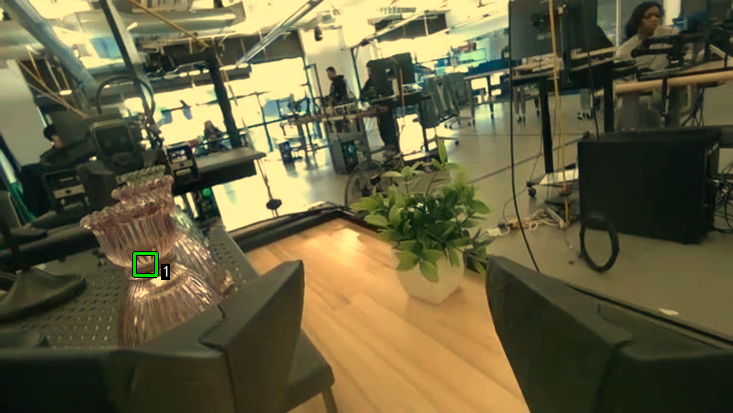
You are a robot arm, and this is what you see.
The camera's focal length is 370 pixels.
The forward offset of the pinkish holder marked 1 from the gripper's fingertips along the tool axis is 6.0 cm.
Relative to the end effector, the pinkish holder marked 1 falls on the left.
